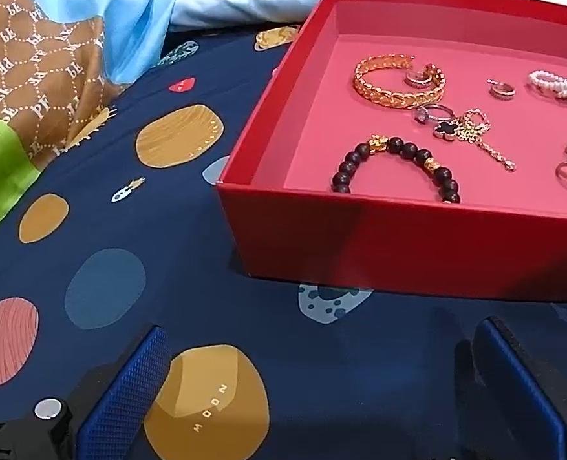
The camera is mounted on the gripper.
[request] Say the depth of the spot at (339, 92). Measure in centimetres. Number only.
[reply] 23.4
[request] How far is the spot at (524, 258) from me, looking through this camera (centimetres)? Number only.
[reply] 10.8
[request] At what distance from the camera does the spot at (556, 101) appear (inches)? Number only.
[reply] 8.2
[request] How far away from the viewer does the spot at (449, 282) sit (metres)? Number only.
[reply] 0.127
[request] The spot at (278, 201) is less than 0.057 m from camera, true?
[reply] no
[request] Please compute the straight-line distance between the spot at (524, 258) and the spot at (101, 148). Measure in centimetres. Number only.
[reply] 24.0
